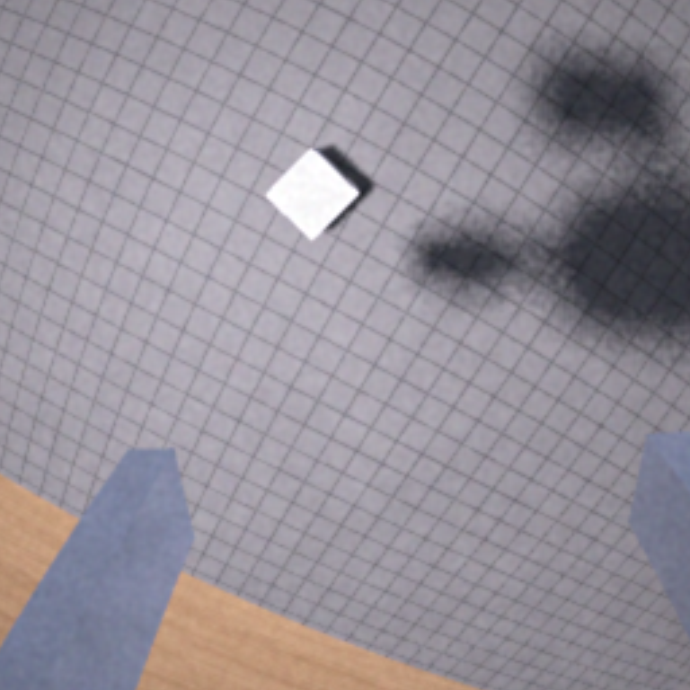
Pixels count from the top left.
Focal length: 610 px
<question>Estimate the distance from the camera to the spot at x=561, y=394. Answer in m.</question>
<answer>Relative to the camera, the spot at x=561, y=394 sits at a depth of 0.358m.</answer>
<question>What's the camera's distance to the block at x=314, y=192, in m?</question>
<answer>The range from the camera to the block at x=314, y=192 is 0.297m.</answer>
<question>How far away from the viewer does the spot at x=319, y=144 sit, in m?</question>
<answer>The distance from the camera to the spot at x=319, y=144 comes out to 0.320m.</answer>
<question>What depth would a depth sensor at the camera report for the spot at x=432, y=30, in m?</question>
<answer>The estimated depth of the spot at x=432, y=30 from the camera is 0.297m.</answer>
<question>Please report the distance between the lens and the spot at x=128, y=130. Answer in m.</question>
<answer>The spot at x=128, y=130 has a depth from the camera of 0.321m.</answer>
